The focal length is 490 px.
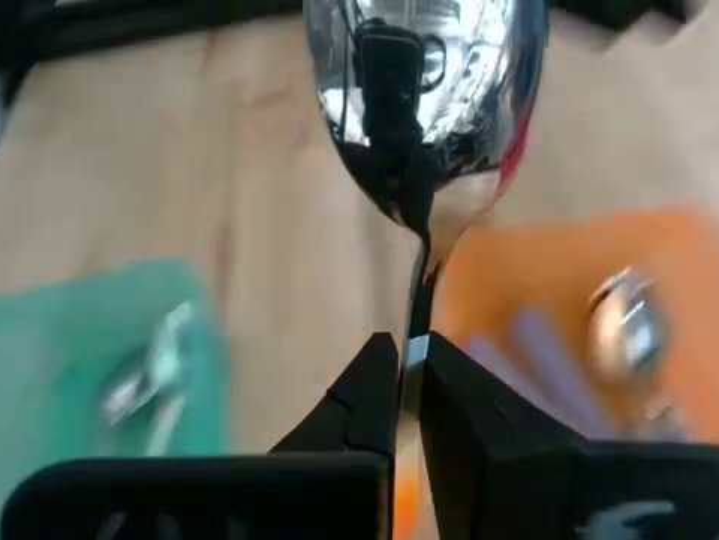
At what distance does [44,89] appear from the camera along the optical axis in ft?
1.52

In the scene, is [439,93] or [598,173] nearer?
[439,93]

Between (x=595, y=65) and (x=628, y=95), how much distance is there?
1.57 inches

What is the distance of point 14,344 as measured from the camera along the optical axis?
1.031 feet

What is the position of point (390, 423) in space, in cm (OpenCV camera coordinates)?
(0.4, 2.1, 6.5)

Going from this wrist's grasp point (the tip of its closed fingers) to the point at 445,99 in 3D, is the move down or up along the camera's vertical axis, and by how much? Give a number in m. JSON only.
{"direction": "up", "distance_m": 0.046}

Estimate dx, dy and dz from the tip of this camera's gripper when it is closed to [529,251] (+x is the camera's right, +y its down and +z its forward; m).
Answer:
(0.072, -0.028, 0.128)

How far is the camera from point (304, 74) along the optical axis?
1.368ft

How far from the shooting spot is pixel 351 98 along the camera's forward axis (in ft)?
0.26

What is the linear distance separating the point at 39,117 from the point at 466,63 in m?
0.49

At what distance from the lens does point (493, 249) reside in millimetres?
234

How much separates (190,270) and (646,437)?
0.28 m

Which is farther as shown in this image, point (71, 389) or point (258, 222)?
point (258, 222)

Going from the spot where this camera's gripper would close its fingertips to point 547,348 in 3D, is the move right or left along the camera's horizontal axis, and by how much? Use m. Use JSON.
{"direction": "right", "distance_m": 0.088}

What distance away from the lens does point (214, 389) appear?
0.28 m

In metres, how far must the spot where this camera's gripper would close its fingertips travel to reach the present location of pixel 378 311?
0.18

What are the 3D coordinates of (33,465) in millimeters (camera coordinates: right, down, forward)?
(-183, 110, 270)

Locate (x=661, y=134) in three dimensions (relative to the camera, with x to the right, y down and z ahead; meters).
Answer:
(0.205, -0.092, 0.328)

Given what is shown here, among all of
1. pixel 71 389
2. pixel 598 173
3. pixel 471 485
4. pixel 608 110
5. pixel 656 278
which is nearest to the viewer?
pixel 471 485

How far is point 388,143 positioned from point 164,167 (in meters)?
0.34

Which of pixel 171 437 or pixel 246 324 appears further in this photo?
pixel 246 324

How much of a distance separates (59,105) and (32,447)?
31.7 centimetres

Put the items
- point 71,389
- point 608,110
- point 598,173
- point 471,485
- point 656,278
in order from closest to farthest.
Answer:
point 471,485 → point 656,278 → point 71,389 → point 598,173 → point 608,110

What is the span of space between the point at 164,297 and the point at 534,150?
0.27 metres

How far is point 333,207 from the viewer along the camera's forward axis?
1.100 feet

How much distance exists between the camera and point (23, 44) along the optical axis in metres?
0.47

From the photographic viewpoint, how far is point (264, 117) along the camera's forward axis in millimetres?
395
